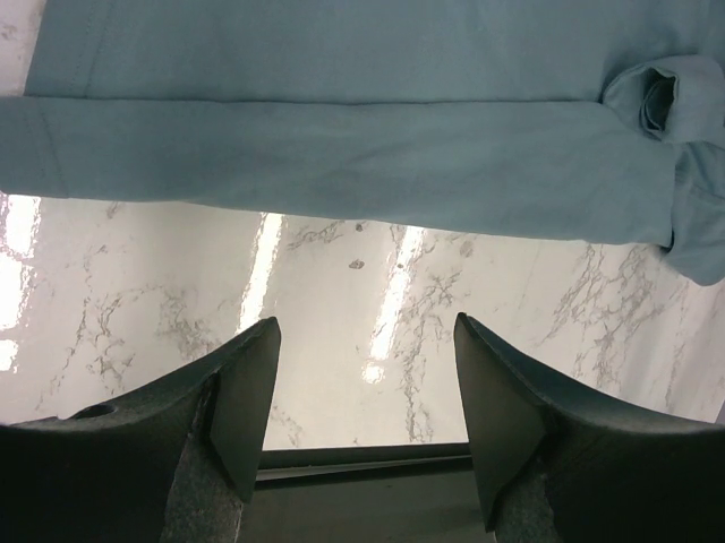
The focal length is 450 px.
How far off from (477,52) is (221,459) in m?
0.296

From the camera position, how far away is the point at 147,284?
0.238m

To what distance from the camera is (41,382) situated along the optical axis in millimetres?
226

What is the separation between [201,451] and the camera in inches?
3.24

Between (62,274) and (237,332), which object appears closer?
(62,274)

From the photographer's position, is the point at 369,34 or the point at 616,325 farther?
the point at 616,325

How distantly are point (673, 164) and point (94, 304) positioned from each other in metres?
0.463

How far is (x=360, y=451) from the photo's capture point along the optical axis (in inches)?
13.51

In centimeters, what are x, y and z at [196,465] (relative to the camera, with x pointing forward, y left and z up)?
(8.0, 3.1, -3.5)

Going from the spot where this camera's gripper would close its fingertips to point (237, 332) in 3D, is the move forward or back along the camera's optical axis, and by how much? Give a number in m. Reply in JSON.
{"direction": "forward", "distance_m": 0.120}

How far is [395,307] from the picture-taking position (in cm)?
32.1

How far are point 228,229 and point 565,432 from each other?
0.220 metres

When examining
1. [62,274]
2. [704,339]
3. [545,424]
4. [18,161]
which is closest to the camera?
[545,424]

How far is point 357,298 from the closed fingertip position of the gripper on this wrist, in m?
0.154

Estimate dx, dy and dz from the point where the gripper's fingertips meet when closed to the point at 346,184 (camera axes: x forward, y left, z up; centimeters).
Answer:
(12.7, 1.2, 7.3)

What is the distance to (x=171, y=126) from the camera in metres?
0.223

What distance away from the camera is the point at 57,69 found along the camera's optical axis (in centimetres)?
19.7

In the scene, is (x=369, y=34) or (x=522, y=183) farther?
(x=522, y=183)

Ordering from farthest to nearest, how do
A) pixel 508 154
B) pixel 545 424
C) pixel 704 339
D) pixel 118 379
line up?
pixel 704 339, pixel 508 154, pixel 118 379, pixel 545 424

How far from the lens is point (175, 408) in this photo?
7.5 centimetres

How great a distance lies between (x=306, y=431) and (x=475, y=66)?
0.913ft

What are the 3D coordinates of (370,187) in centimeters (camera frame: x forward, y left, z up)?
(28.5, -0.1, 5.5)

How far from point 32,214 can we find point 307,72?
0.511 ft

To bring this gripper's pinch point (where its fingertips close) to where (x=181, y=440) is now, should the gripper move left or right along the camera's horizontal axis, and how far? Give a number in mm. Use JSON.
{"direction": "left", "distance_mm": 30}

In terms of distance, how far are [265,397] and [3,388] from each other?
178 mm

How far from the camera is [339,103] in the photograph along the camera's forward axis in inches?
10.32

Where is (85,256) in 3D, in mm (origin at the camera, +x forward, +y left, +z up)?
(221, 142, 8)
